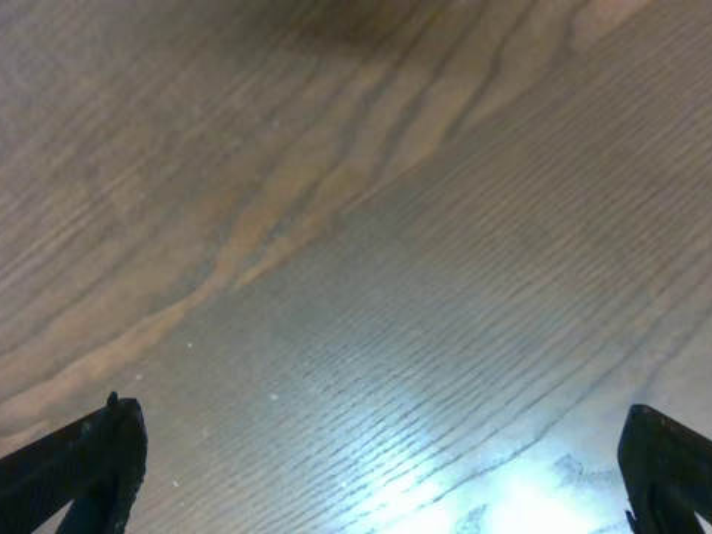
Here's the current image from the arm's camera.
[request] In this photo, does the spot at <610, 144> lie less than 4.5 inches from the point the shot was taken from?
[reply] no
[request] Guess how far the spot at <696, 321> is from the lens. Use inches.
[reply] 9.8
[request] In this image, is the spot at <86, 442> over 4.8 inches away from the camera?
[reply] no
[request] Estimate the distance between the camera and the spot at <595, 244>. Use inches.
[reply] 9.9
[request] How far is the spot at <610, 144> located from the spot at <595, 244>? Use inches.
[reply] 2.1
